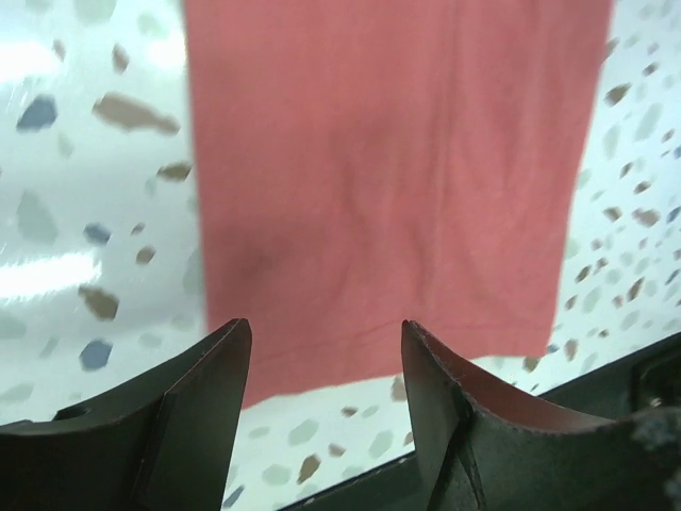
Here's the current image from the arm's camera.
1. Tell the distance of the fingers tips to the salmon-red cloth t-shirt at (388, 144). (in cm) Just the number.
11.0
